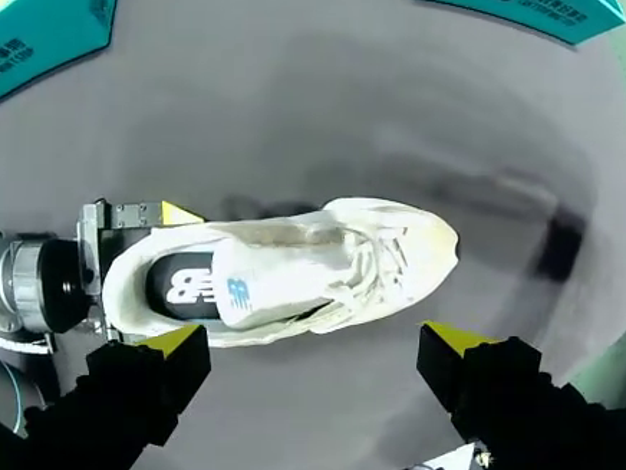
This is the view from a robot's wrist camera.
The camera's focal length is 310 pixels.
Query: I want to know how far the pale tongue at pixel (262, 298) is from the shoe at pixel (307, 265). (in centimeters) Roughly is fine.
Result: Approximately 4 centimeters.
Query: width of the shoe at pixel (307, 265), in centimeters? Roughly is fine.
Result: Approximately 8 centimeters.
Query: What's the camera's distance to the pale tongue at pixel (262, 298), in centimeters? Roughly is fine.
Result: Approximately 20 centimeters.
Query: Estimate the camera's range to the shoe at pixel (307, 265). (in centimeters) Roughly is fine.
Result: Approximately 20 centimeters.
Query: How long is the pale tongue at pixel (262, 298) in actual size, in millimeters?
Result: Approximately 83 millimeters.
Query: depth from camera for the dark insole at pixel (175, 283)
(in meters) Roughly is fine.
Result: Approximately 0.23 meters.
